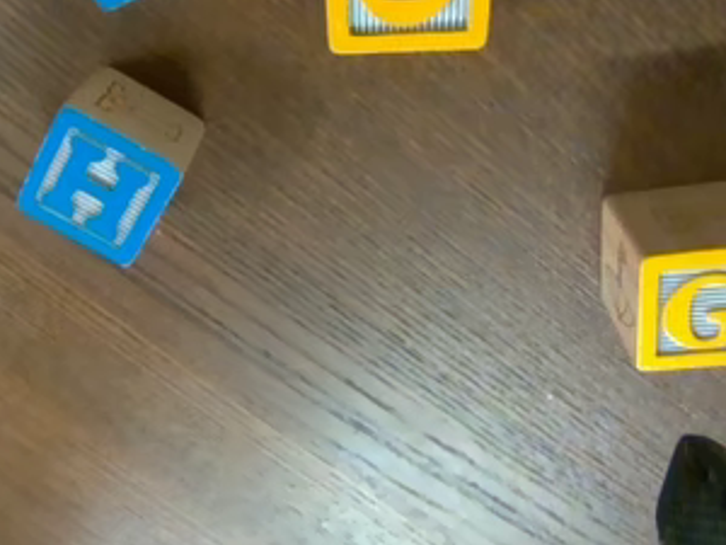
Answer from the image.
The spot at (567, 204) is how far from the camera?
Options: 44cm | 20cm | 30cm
20cm

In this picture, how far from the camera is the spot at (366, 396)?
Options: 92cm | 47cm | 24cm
24cm

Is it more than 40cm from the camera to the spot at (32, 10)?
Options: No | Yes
No

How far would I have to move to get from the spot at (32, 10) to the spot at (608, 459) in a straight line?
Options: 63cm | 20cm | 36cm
20cm

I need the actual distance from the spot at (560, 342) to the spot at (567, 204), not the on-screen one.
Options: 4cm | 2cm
4cm

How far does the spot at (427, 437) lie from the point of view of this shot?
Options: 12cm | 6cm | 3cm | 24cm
24cm

